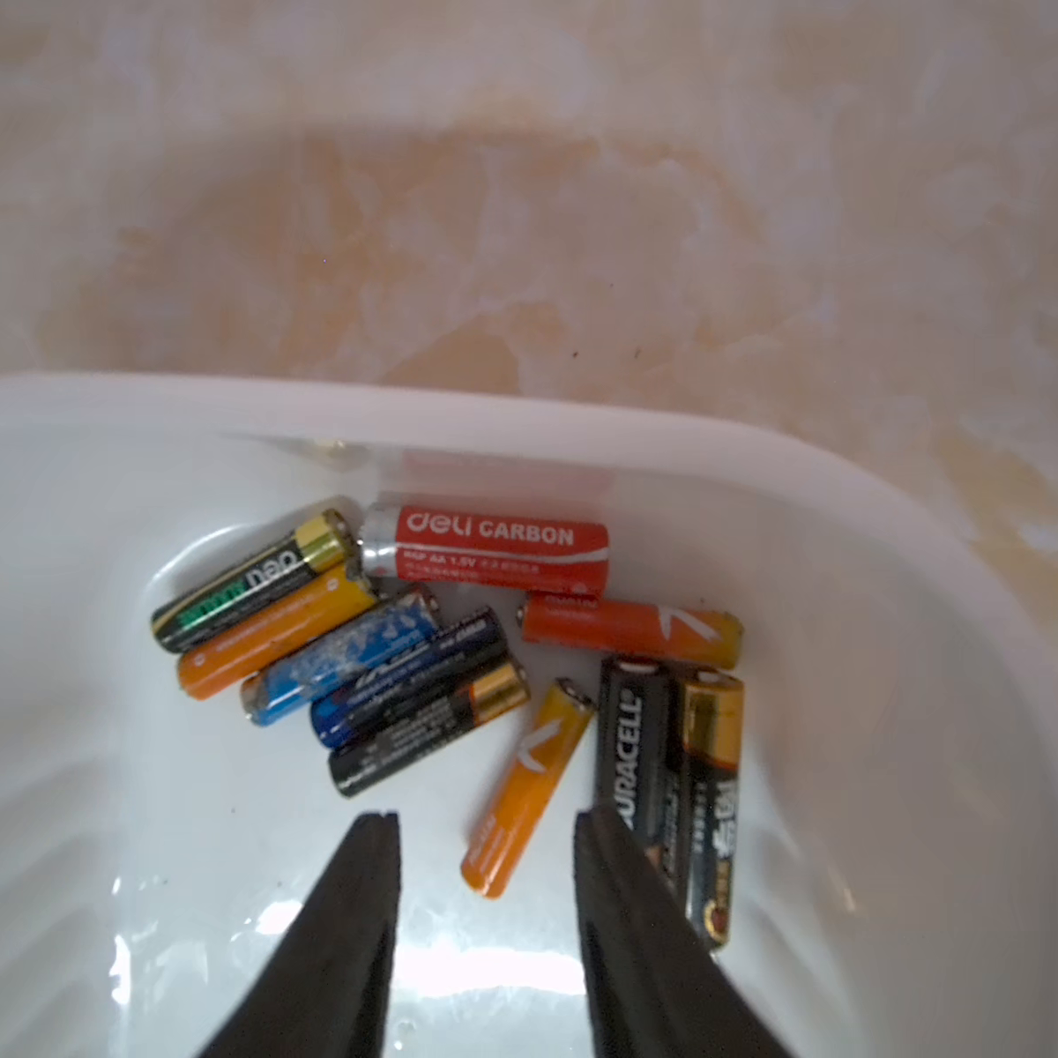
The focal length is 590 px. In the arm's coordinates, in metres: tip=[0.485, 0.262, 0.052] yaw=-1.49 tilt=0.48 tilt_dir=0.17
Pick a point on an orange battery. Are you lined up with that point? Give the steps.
Orange battery: pixel (565, 714)
Where the gripper would land: (490, 772)
Gap right in the picture ≈ 0.016 m
Gap up in the picture ≈ 0.014 m
Picture right, in the arm's axes = (cos(yaw), sin(yaw)) = (cos(-1.49), sin(-1.49)) = (0.081, -0.997)
Picture up, in the arm's axes = (-sin(yaw), cos(yaw)) = (0.997, 0.081)
Move = gap right × picture right + gap up × picture up = 0.016 × (0.081, -0.997) + 0.014 × (0.997, 0.081) = (0.015, -0.015) m
New position = tip + move = (0.485, 0.262) + (0.015, -0.015) = (0.500, 0.247) m
Distance to move = √(0.015² + (-0.015)²) = 0.021 m
Lined up (within 0.02 m)? 0.021 ≥ 0.02, so no
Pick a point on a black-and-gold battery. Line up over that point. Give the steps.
Black-and-gold battery: pixel (318, 545)
Where the gripper would land: (490, 772)
Gap right in the picture ≈ -0.034 m
Gap up in the picture ≈ 0.046 m
Picture right, in the arm's axes = (cos(yaw), sin(yaw)) = (cos(-1.49), sin(-1.49)) = (0.081, -0.997)
Picture up, in the arm's axes = (-sin(yaw), cos(yaw)) = (0.997, 0.081)
Move = gap right × picture right + gap up × picture up = -0.034 × (0.081, -0.997) + 0.046 × (0.997, 0.081) = (0.043, 0.038) m
New position = tip + move = (0.485, 0.262) + (0.043, 0.038) = (0.528, 0.300) m
Distance to move = √(0.043² + 0.038²) = 0.057 m
Lined up before the move (within 0.02 m)? 0.057 ≥ 0.02, so no
